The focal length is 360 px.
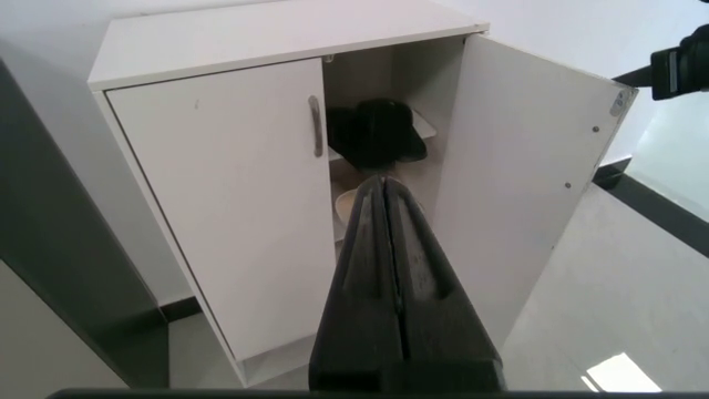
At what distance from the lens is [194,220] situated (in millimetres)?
475

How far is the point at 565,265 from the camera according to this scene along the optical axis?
1.044 metres

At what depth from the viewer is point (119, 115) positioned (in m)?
0.371

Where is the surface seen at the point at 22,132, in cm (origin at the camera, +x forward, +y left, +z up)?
(50.6, 47.3, 10.4)

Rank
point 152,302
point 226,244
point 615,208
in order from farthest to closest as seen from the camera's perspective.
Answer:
1. point 615,208
2. point 152,302
3. point 226,244

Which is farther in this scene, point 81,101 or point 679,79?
point 81,101

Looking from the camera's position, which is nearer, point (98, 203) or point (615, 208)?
point (98, 203)

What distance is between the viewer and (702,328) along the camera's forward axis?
0.919 meters

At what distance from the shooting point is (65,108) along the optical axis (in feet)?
1.863

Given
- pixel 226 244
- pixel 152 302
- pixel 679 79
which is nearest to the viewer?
pixel 679 79

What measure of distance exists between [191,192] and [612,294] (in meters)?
1.083

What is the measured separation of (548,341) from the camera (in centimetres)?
91.1

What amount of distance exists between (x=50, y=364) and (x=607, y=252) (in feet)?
4.414

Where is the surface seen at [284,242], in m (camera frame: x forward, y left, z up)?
(0.552, 0.108, -0.057)

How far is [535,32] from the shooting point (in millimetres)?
901

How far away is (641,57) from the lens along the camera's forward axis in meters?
1.097

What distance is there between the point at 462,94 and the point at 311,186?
0.285 metres

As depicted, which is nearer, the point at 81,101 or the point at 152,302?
the point at 81,101

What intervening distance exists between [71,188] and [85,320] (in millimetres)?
219

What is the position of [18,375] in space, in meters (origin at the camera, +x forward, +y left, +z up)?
(0.531, 0.501, -0.253)

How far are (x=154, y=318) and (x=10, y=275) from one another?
409 mm

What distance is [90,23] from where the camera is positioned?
0.520m

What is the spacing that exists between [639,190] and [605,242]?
1.470ft
